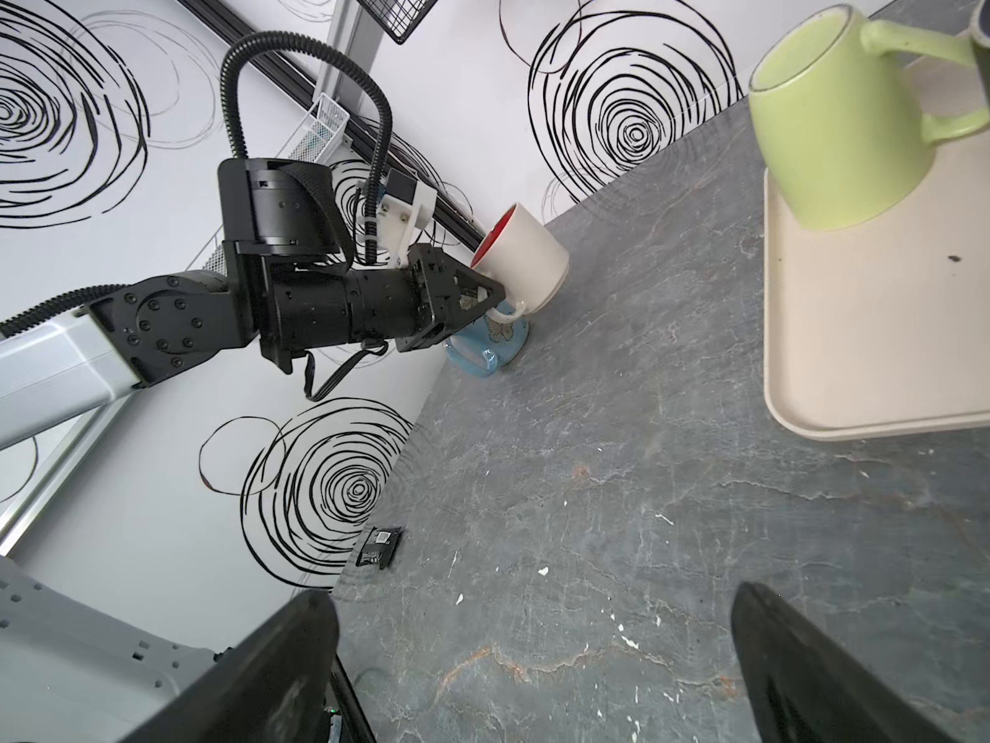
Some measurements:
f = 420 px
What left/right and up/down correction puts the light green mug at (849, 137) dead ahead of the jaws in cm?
right: 18.5; up: 9.3
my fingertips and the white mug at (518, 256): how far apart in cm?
35.1
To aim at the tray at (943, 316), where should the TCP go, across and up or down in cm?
right: 21.2; up: 1.5
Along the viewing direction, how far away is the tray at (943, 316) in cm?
21.6
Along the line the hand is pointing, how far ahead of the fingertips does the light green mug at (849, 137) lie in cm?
21.6
